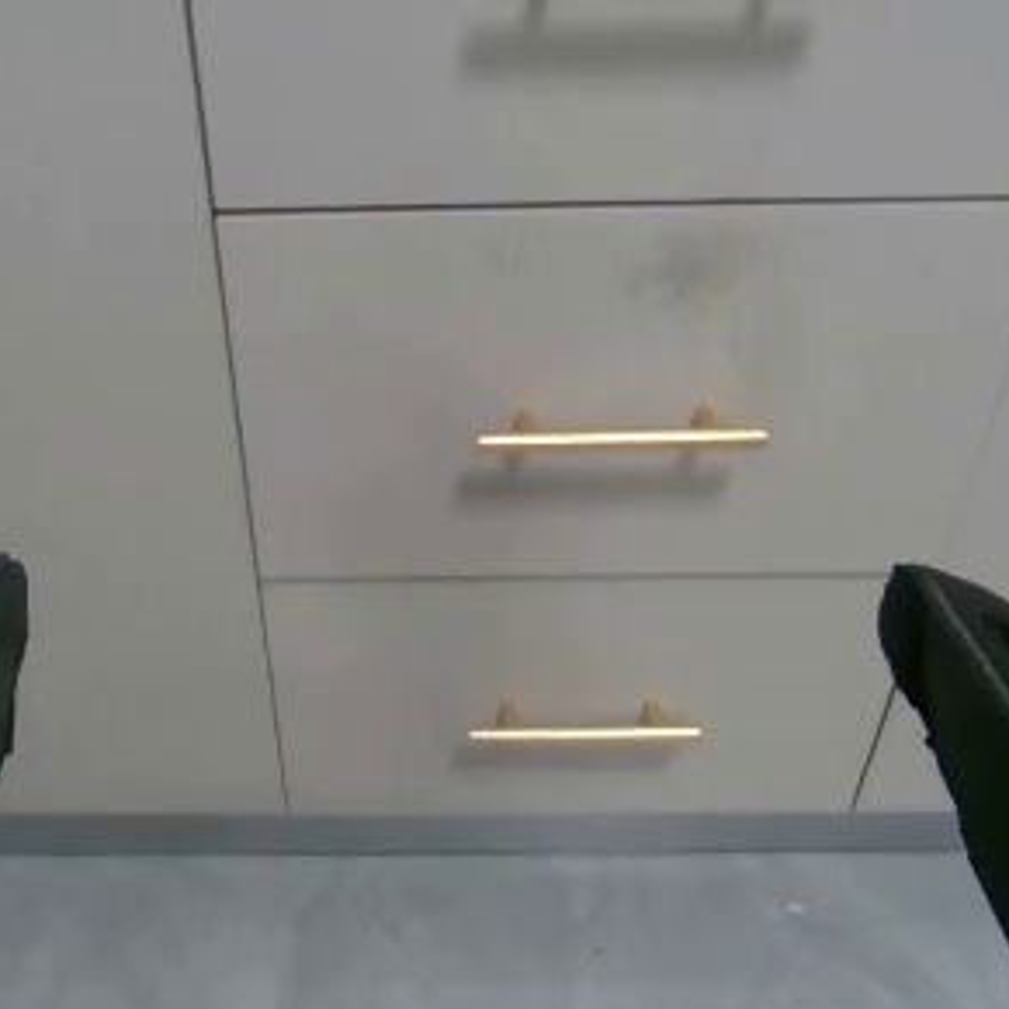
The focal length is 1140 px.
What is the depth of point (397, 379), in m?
0.632
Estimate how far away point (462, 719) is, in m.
0.820
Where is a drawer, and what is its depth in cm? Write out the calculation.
Pixel: (813, 317)
Edge pixels: (239, 395), (998, 386)
Size in the image = sqrt((998 - 239)**2 + (395 - 386)**2) = 759 px
Physical size ~ 42.9 cm
Depth = focal length * physical size / size in the image = 1140 * 42.9 / 759 = 64.4 cm
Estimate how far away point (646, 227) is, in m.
0.576
